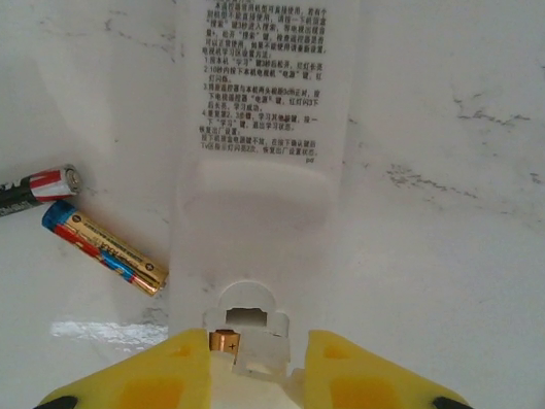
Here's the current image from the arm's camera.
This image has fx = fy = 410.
Which is nearer to the camera, would you say: the point at 374,385 or the point at 418,342? Reply in plain English.
The point at 374,385 is nearer.
checking depth order, the point at 108,6 or the point at 418,330 nearer the camera? Reply in plain English.
The point at 108,6, it seems.
Estimate depth: the point at 84,82. Reply in plain English.
0.121 meters or so.
Estimate depth: the point at 170,299. Reply in plain English.
Roughly 0.124 meters.
